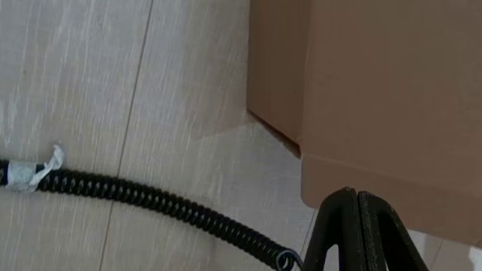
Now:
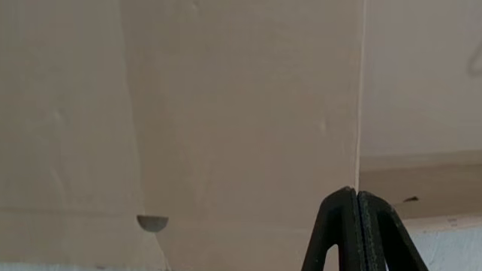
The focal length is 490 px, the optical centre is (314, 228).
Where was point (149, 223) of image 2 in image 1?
moved
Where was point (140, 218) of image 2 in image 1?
moved
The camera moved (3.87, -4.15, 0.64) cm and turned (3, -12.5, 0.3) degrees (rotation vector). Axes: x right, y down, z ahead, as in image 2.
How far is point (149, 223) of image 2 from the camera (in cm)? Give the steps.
Same point in image 1: it moved, so can't triangulate
Depth: about 37.1 cm
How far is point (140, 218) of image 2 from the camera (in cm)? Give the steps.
Same point in image 1: it moved, so can't triangulate
Depth: about 36.9 cm
